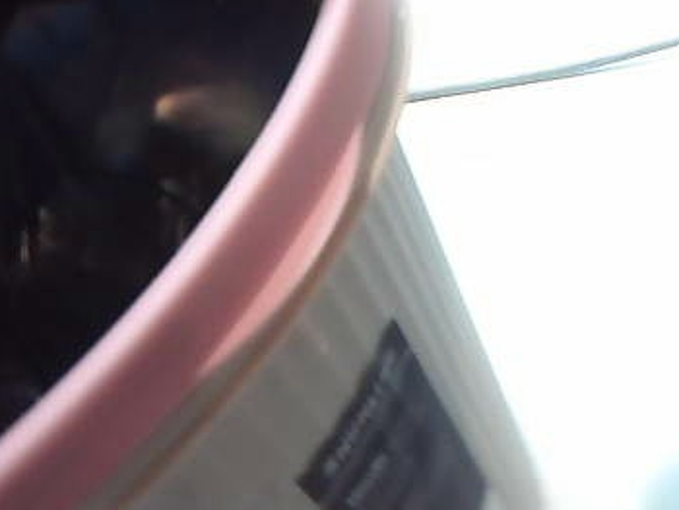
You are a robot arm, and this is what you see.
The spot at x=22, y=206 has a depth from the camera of 16 cm.
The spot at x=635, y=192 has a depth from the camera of 45 cm.
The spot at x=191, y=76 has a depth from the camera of 17 cm.
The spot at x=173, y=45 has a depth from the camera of 17 cm.
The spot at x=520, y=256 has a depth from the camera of 46 cm.
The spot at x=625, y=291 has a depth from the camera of 42 cm.
